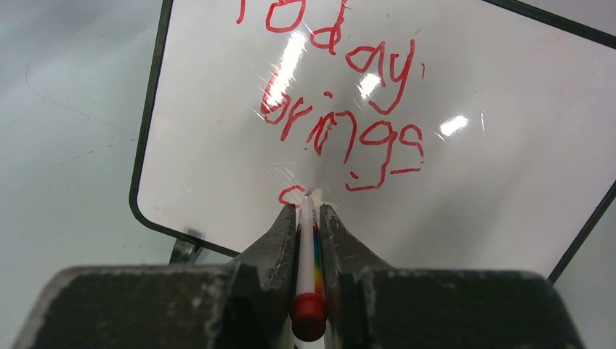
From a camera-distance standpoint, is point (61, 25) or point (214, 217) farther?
point (61, 25)

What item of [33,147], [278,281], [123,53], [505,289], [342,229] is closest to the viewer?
[505,289]

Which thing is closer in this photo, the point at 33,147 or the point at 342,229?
the point at 342,229

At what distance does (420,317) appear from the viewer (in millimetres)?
32

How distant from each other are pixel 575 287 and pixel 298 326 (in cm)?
33.9

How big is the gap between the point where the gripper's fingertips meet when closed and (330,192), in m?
0.059

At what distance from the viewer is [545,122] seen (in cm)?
18.4

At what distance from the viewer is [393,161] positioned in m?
0.198

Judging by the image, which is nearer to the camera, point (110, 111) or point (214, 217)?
point (214, 217)

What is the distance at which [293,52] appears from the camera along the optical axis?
18.4cm

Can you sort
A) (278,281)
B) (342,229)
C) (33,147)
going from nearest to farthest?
(278,281), (342,229), (33,147)

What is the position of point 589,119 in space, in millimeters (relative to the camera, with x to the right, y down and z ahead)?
(164, -33, 182)

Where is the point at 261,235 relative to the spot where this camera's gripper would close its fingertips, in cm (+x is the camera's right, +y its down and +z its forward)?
(-3.4, 2.4, 6.9)

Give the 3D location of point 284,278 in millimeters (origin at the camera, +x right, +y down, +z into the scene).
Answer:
(-6, 23, 71)

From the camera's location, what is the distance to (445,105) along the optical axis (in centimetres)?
18.6

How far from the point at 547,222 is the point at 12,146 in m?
0.408

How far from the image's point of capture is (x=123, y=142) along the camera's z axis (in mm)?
275

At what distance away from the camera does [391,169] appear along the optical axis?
20.0 centimetres

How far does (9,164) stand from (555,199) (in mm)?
401

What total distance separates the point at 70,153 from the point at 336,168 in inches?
9.02

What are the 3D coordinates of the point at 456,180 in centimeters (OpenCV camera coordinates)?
(9.3, 0.3, 19.8)

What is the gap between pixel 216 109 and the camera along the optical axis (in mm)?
197

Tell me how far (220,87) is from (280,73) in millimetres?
39

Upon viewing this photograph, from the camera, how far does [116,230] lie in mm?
238

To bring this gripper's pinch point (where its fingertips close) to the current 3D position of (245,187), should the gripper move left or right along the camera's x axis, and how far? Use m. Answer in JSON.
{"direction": "left", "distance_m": 0.043}

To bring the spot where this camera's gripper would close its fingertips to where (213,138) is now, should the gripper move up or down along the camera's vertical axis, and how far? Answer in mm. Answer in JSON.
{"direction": "up", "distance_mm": 41}

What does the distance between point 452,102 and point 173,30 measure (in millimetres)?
172
